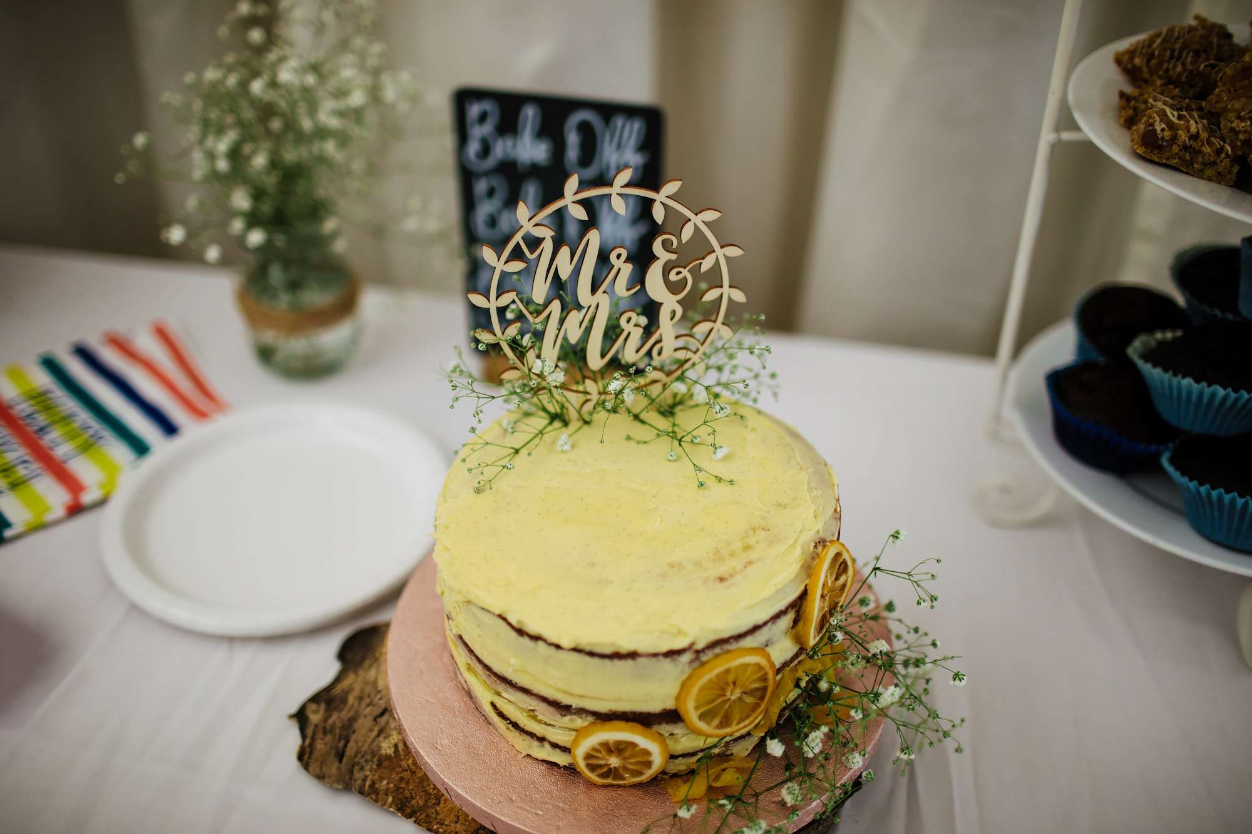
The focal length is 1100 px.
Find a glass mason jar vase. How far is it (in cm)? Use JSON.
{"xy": [300, 307], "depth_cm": 80.4}
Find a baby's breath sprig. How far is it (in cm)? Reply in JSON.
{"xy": [607, 398], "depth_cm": 58.5}
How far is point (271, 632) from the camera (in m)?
0.625
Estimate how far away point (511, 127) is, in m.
0.776
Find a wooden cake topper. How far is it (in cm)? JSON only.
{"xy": [618, 276], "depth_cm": 54.8}
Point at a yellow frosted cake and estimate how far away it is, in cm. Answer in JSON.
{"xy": [630, 579], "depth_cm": 49.4}
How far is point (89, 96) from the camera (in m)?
1.030
